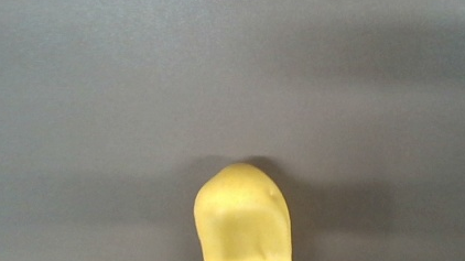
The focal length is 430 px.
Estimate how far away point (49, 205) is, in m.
0.277
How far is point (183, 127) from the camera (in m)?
0.256
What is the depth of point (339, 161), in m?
0.258
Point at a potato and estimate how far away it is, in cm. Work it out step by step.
Pixel: (244, 242)
Endpoints: (201, 252), (291, 233)
Size in the image = √((291 − 201)² + (252 − 233)²) = 92 px
True size ≈ 5.0 cm
Depth = focal length × true size ÷ size in the image = 430 × 5.0 ÷ 92 = 23.4 cm
